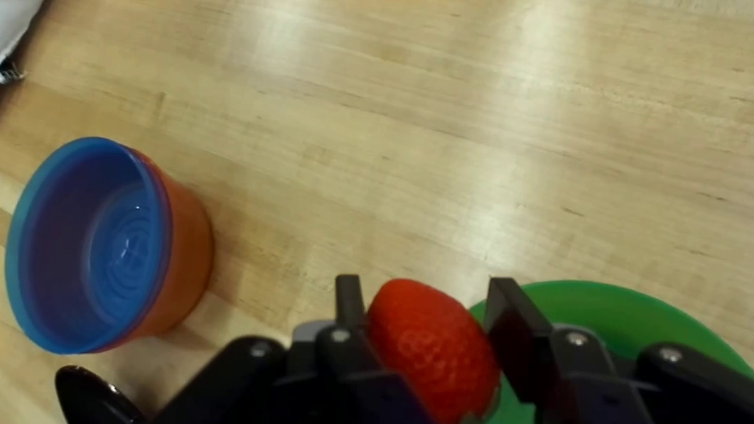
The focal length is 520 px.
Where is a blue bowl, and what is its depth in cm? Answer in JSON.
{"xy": [125, 256], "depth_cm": 32.5}
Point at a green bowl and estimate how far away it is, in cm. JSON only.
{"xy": [627, 305], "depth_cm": 18.2}
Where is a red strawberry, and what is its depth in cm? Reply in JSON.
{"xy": [434, 349], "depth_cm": 14.5}
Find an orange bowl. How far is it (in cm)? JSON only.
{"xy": [192, 262], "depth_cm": 29.0}
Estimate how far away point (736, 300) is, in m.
0.202
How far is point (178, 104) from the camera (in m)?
0.349
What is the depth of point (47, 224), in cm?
31.8
